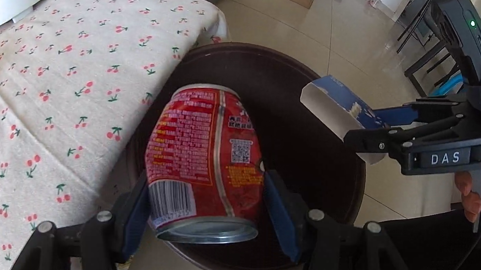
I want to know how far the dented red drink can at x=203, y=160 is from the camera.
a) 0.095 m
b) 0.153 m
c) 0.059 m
a
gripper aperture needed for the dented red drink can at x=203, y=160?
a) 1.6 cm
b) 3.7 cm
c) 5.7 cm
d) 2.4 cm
c
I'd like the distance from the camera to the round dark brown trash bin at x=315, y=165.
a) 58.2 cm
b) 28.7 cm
b
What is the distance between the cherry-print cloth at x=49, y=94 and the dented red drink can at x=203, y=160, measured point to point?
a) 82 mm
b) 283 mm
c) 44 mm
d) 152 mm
d
